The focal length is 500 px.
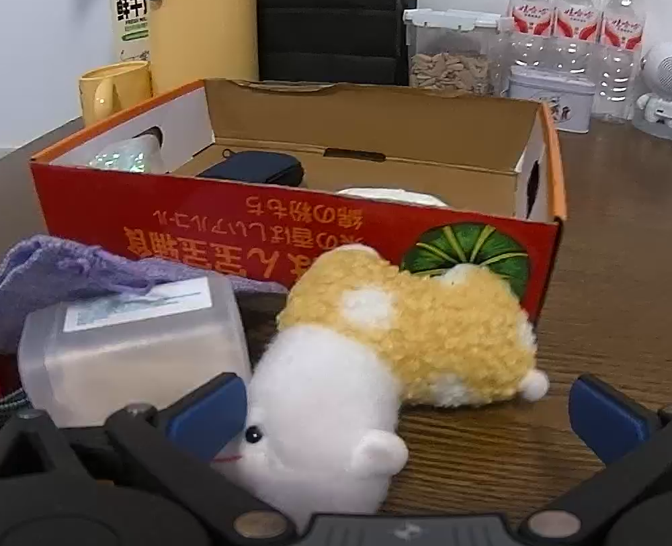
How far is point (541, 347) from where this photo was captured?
0.235 m

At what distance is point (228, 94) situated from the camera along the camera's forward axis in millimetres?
460

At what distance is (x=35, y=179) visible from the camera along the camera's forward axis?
0.940 feet

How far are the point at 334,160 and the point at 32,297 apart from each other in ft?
1.083

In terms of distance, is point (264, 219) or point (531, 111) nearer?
point (264, 219)

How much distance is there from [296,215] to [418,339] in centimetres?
9.0

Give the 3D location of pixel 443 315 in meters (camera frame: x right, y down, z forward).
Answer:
(0.039, 0.016, 0.182)

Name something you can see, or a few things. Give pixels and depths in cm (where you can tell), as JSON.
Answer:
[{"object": "yellow-and-white plush toy", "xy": [401, 346], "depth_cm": 17.5}, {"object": "purple cloth", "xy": [66, 272], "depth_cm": 14.6}, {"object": "clear plastic container", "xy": [134, 339]}, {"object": "open red cardboard box", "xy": [301, 225], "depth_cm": 23.6}]

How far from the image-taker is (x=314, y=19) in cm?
59.5

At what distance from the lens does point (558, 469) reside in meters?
0.175

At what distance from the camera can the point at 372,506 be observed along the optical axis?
0.142m

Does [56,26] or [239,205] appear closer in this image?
[239,205]

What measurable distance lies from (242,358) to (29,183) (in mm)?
422

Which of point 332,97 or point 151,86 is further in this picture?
point 151,86

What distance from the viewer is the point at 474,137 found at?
0.406 m

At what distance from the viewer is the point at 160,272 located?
17.7 cm

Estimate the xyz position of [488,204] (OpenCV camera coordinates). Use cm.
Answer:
(11.6, -5.2, 36.6)

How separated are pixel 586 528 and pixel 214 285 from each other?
14.9 cm
